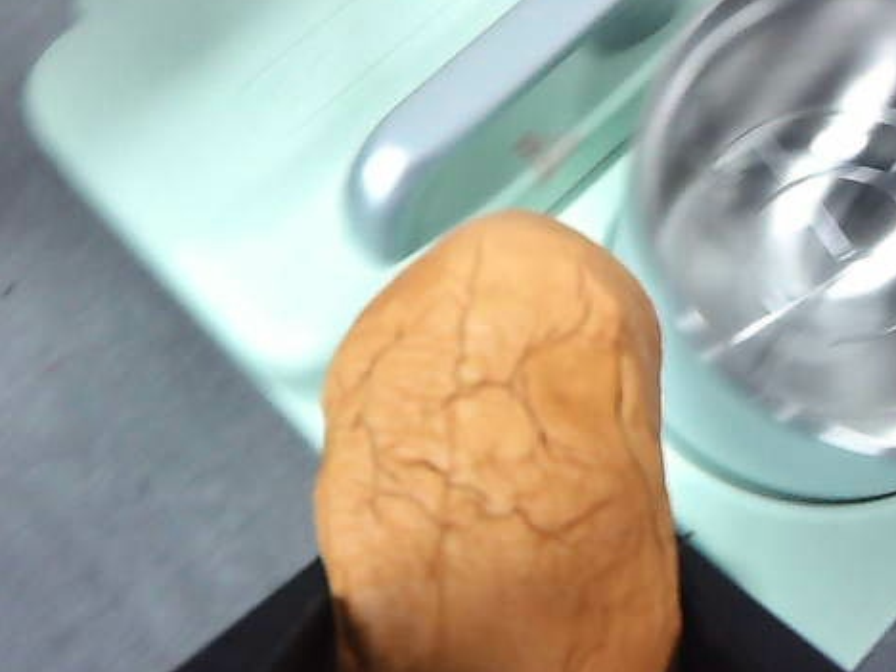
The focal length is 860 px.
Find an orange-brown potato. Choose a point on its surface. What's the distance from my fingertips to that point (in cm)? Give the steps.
Where the fingertips would meet: at (508, 576), depth ≈ 12.3 cm
Orange-brown potato: at (496, 533), depth ≈ 10.0 cm
Ahead = object depth - fingertip depth = 10.0 - 12.3 = -2.3 cm
Right of the fingertips ≈ -0.2 cm
Down from the fingertips ≈ -1.1 cm
Straight-line distance = sqrt(ahead^2 + right^2 + down^2) = sqrt((-2.3)^2 + (-0.2)^2 + (-1.1)^2) = 2.6 cm
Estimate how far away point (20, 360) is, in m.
0.37
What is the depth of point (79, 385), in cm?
36.6
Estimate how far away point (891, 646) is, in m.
0.34
